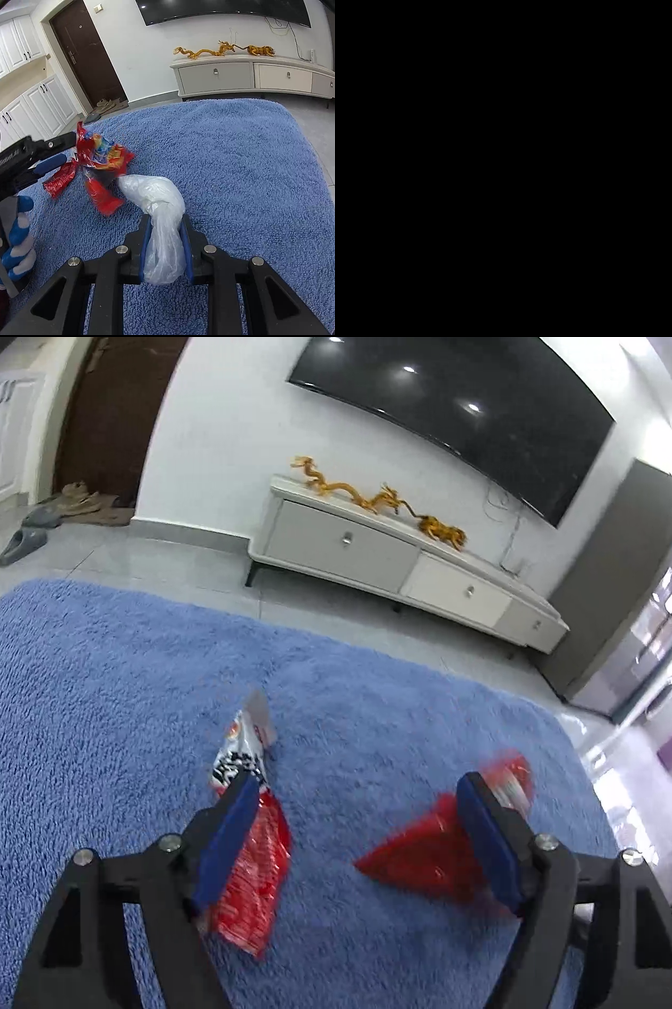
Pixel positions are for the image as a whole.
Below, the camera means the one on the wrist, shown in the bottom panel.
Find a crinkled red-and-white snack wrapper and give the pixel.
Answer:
(251, 840)

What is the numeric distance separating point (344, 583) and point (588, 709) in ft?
6.338

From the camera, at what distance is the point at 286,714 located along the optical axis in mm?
191

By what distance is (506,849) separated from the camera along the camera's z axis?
0.224ft

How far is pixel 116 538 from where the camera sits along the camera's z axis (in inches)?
46.29

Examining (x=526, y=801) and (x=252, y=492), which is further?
(x=252, y=492)

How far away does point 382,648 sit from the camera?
1264 mm

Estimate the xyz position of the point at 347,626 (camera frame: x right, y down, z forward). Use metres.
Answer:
(0.047, -0.180, 1.280)

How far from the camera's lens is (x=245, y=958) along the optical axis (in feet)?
0.286

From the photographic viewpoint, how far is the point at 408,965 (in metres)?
0.101

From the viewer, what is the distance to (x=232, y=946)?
0.293 feet

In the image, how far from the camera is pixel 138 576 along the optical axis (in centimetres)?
104.5

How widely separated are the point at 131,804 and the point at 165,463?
1.510 metres

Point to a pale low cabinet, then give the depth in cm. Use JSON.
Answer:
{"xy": [363, 547], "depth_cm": 119.9}

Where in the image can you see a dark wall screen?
(459,414)

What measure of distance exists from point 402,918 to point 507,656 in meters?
1.960

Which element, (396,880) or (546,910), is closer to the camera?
(546,910)

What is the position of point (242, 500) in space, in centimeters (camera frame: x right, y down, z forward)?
(-41.7, -75.6, 125.2)

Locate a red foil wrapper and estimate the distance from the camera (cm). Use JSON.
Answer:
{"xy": [416, 854], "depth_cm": 11.9}

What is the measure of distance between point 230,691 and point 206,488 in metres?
1.385

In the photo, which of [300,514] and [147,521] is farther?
[147,521]
